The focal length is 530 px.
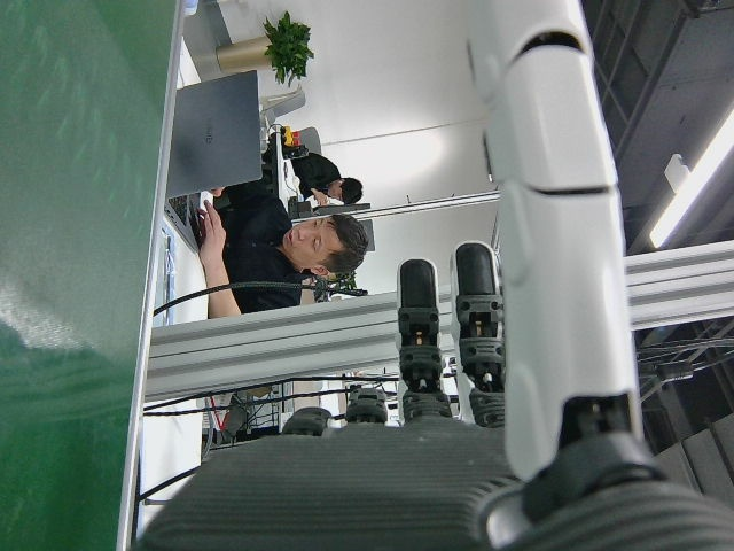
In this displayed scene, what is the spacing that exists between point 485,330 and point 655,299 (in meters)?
0.321

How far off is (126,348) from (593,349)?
29.5 cm

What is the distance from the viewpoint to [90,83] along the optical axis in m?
0.305

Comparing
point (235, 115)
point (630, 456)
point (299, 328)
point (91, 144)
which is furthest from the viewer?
point (235, 115)

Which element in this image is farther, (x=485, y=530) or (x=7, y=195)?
(x=7, y=195)

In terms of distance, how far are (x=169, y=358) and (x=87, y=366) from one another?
0.199m

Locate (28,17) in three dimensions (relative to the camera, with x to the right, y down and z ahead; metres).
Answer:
(-0.161, -0.124, 0.249)

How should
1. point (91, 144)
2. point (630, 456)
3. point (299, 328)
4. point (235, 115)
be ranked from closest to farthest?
1. point (630, 456)
2. point (91, 144)
3. point (299, 328)
4. point (235, 115)

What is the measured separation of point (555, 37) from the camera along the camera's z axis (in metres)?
0.081

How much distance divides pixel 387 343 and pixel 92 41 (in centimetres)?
30.3

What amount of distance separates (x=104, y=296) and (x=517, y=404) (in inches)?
10.69

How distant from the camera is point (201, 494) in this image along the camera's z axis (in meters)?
0.080

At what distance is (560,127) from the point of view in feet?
0.247

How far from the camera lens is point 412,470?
8.4 cm

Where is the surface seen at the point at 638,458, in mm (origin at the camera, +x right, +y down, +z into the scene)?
(33, 22, 65)

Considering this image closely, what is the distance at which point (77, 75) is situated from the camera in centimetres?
29.1

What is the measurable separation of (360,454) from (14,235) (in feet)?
0.653

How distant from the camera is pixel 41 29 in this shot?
0.260 meters

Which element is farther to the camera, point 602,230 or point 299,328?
point 299,328

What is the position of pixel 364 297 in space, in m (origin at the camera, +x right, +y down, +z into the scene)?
(-0.004, 0.017, 0.477)

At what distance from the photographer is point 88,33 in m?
0.312

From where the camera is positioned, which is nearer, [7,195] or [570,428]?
[570,428]

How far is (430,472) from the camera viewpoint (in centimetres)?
8.3
